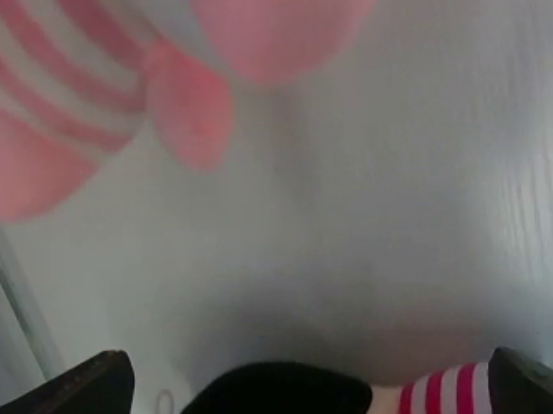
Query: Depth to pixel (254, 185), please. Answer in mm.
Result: Its depth is about 267 mm.
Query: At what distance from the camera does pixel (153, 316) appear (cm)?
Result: Around 30 cm.
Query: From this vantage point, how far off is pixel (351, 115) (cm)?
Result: Roughly 25 cm from the viewpoint.
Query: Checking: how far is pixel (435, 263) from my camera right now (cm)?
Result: Roughly 26 cm.
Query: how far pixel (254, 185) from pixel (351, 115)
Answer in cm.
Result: It comes to 5 cm.
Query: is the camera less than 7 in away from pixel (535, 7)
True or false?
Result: False
